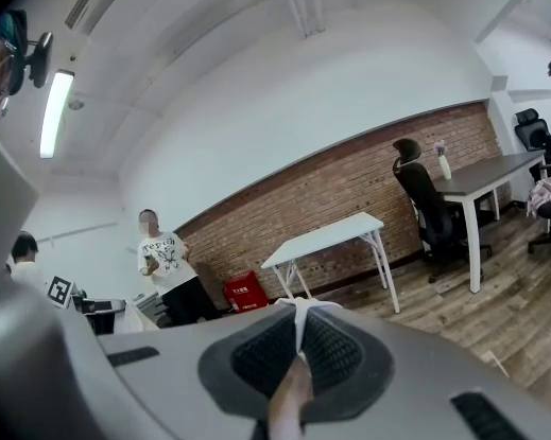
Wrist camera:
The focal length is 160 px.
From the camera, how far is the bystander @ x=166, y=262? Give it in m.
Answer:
1.533 m from the camera.
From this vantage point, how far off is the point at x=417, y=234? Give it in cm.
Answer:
Its depth is about 130.5 cm.
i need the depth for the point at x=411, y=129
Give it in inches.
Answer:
It's 46.8 in away.
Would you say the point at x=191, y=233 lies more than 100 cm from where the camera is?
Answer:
Yes.
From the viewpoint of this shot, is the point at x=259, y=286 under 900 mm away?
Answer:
No.
